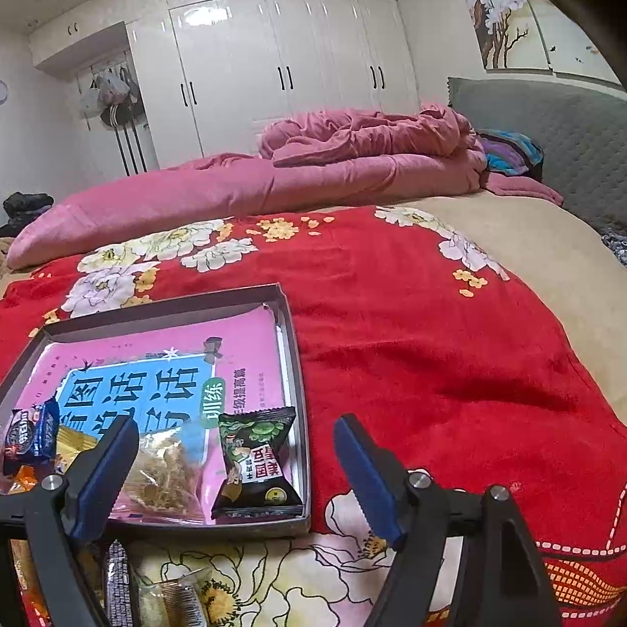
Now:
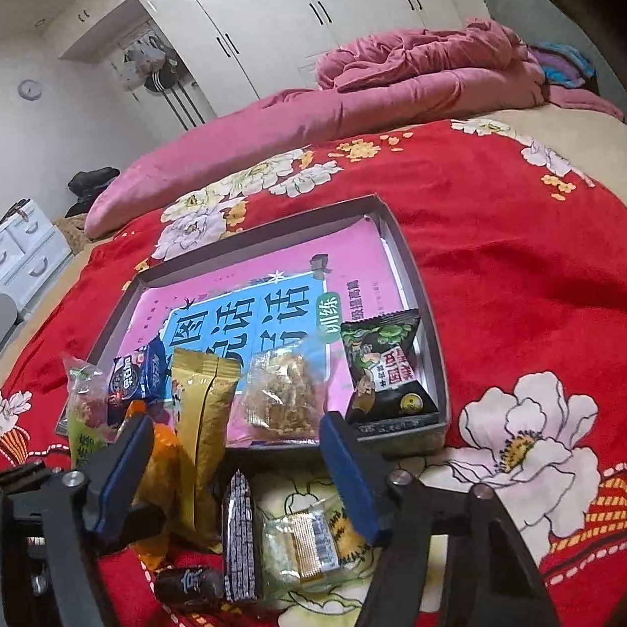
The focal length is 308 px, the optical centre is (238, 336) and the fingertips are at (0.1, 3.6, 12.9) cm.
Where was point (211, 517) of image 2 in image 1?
[94, 576]
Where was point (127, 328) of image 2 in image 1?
[28, 380]
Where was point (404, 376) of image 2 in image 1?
[270, 472]
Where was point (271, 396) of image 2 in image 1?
[147, 477]
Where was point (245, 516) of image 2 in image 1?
[122, 580]
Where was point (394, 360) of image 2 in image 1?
[262, 456]
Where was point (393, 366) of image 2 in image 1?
[260, 462]
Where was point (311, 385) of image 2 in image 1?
[185, 470]
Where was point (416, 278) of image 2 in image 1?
[298, 376]
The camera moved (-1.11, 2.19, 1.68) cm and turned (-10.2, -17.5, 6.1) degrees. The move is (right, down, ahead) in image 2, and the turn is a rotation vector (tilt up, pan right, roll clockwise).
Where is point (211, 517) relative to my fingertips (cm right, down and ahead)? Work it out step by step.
Match in image 1: (94, 576)
Lens distortion: too large to triangulate
Depth by eye ≈ 14.4 cm
Right of the camera ≈ -1.4 cm
Down from the camera ≈ 9.7 cm
Offset = (right, down, depth) - fingertips = (-1.4, 9.7, 14.4) - (0.1, 3.6, 12.9) = (-1.5, 6.1, 1.5) cm
Between the fingers? no
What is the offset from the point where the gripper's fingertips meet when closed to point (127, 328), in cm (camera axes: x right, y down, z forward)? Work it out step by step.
Match in image 1: (28, 380)
Lens distortion: too large to triangulate
Depth by eye ≈ 34.9 cm
Right of the camera ≈ -13.1 cm
Down from the camera ≈ -1.0 cm
Offset = (right, down, depth) - fingertips = (-13.1, -1.0, 34.9) - (0.1, 3.6, 12.9) = (-13.2, -4.6, 22.0) cm
Between the fingers? no
